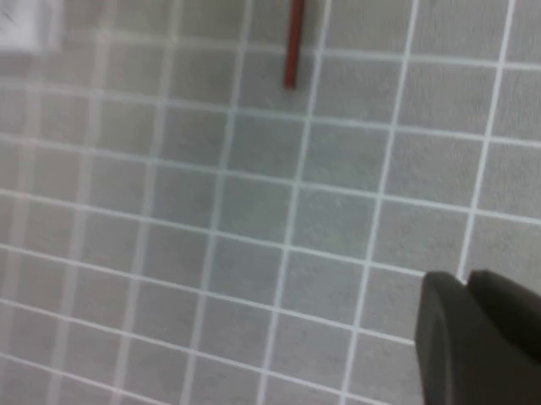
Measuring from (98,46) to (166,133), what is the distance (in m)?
0.076

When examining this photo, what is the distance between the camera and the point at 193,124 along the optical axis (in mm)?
322

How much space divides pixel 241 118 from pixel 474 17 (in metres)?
0.138

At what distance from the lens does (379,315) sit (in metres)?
0.293

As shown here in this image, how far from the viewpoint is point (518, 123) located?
26.5cm

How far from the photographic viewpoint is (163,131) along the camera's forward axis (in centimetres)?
32.9

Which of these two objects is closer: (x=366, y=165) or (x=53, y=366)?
(x=366, y=165)

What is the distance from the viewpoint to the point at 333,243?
298 millimetres

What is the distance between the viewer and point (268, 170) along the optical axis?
1.011 ft

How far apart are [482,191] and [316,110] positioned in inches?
3.96

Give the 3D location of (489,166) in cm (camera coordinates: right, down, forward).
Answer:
(11.8, -2.2, 27.0)

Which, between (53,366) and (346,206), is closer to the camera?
(346,206)

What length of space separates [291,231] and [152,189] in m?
0.097

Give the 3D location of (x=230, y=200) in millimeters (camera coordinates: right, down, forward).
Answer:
(-21, -5, 317)

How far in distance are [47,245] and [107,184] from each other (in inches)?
2.60

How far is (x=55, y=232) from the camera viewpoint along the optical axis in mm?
360

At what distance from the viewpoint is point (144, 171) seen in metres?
0.335

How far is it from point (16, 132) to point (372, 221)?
25.6 cm

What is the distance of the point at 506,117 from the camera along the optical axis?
0.875 ft

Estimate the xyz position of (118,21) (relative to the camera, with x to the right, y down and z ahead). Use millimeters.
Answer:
(-94, -122, 335)
